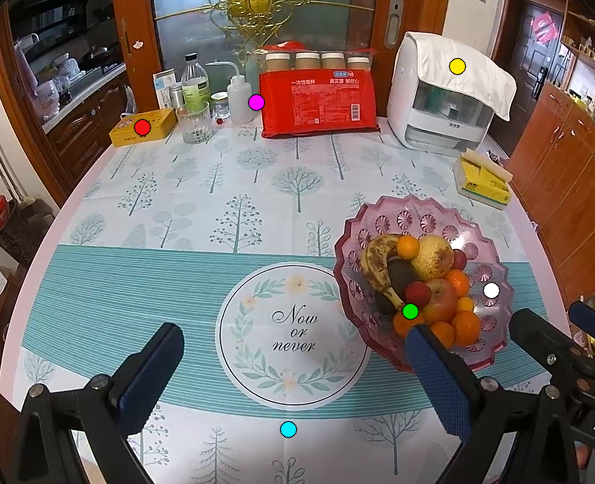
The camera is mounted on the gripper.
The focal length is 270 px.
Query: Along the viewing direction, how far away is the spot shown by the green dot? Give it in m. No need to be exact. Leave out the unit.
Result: 0.28
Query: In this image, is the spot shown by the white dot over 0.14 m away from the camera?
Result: Yes.
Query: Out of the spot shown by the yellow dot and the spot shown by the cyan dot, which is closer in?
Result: spot shown by the cyan dot
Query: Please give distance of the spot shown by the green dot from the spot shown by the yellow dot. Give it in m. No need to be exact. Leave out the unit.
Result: 0.53
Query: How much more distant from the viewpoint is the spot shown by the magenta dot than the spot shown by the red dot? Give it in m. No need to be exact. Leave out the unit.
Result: 0.11
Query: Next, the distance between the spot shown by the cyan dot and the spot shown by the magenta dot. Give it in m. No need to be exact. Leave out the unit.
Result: 0.76
